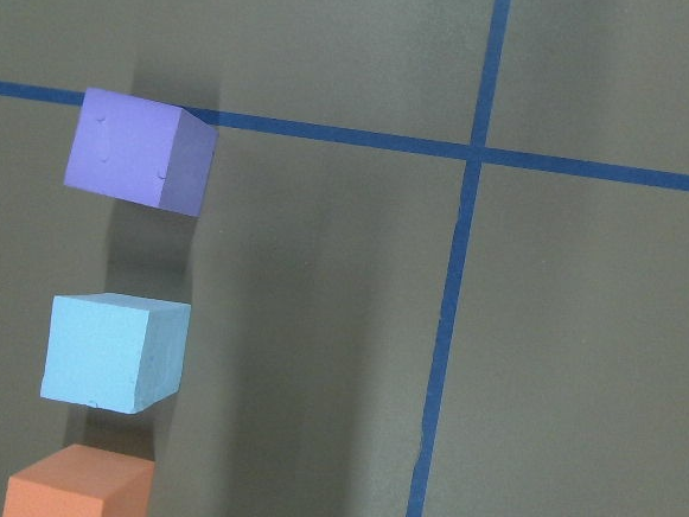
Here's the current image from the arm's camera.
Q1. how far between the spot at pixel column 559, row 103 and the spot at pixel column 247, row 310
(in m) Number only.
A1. 0.243

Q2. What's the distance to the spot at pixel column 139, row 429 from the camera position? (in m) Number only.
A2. 0.377

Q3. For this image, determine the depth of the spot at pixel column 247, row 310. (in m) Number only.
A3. 0.369

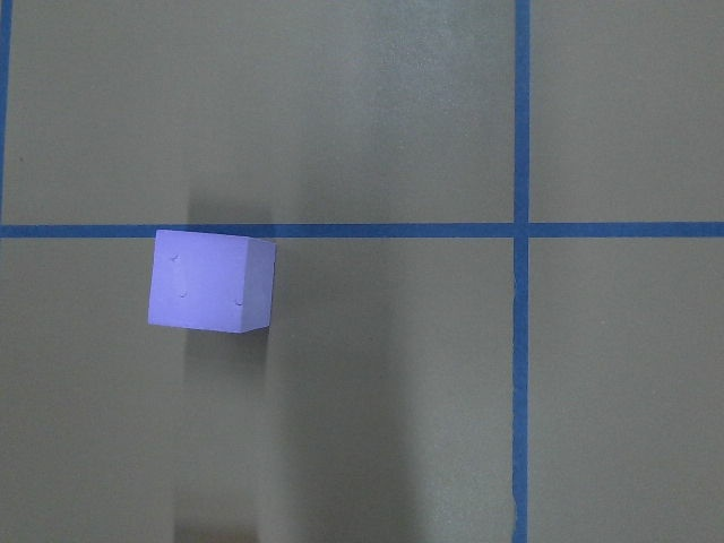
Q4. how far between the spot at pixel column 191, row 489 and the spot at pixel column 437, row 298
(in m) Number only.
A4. 0.227

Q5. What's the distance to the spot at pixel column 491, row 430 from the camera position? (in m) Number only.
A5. 0.359

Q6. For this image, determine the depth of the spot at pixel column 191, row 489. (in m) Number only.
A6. 0.382

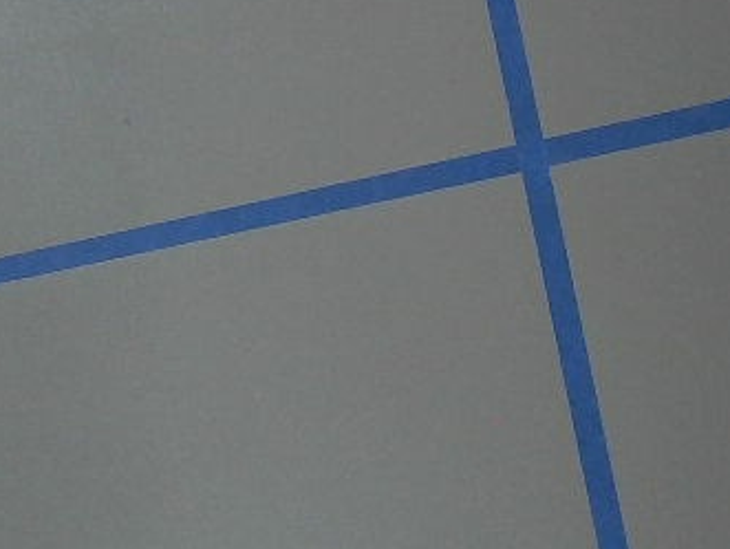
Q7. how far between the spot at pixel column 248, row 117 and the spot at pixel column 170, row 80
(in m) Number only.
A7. 0.035

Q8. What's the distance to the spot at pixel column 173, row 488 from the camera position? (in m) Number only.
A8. 0.398

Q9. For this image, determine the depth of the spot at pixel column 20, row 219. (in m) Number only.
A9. 0.410

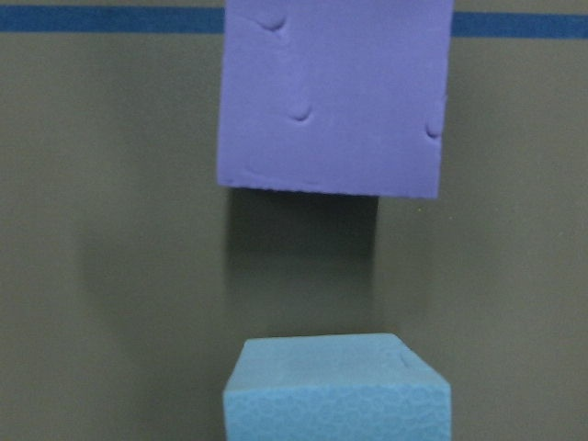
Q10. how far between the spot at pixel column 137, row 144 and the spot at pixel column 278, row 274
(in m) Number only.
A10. 0.077

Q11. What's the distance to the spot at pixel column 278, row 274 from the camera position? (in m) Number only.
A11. 0.177

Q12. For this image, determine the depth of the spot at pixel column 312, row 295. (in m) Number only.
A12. 0.179

